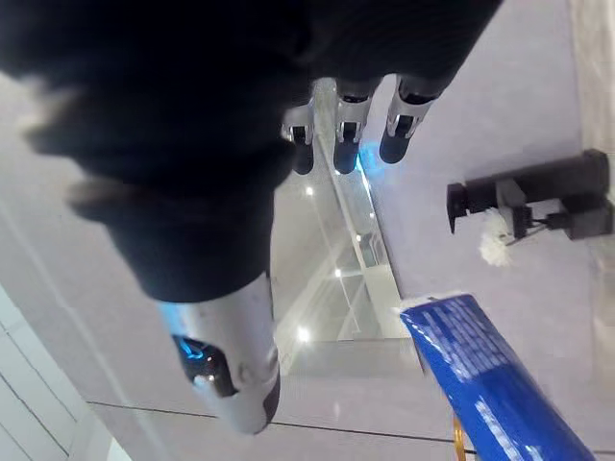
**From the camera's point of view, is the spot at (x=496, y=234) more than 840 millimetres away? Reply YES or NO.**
NO

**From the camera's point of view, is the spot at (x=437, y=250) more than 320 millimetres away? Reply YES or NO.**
YES

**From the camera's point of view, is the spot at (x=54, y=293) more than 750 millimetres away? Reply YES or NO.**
YES

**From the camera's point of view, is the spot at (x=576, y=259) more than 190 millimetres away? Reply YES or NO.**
YES

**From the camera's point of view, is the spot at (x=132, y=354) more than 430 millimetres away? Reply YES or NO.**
YES

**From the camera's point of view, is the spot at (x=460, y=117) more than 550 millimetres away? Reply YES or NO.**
NO

